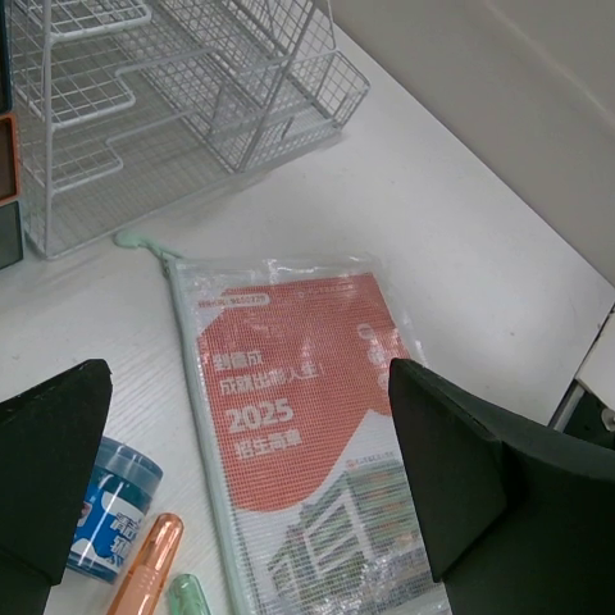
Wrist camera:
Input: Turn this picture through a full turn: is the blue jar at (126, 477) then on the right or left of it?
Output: left
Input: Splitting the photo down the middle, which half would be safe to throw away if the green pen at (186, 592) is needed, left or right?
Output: right
